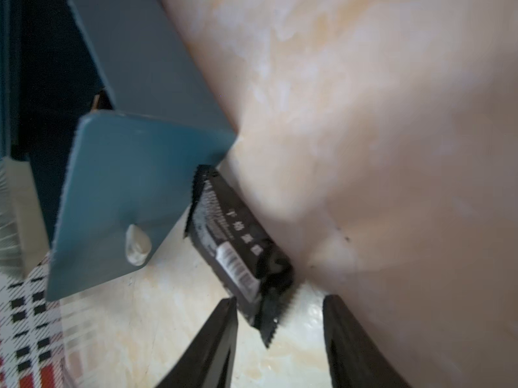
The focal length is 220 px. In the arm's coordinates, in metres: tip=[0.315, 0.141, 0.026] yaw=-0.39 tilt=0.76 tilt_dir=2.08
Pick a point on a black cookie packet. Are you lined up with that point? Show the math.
Black cookie packet: pixel (250, 264)
Going straight down, the gripper lands at: (300, 297)
Offset right in the picture ≈ -0.017 m
Offset up in the picture ≈ 0.017 m
Picture right, in the arm's axes = (cos(yaw), sin(yaw)) = (cos(-0.39), sin(-0.39)) = (0.925, -0.380)
Picture up, in the arm's axes = (-sin(yaw), cos(yaw)) = (0.380, 0.925)
Move = offset right × picture right + offset up × picture up = -0.017 × (0.925, -0.380) + 0.017 × (0.380, 0.925) = (-0.009, 0.022) m
New position = tip + move = (0.315, 0.141) + (-0.009, 0.022) = (0.306, 0.163) m
Length of the move = √((-0.009)² + 0.022²) = 0.024 m
Lined up (within 0.02 m)? 0.024 ≥ 0.02, so no
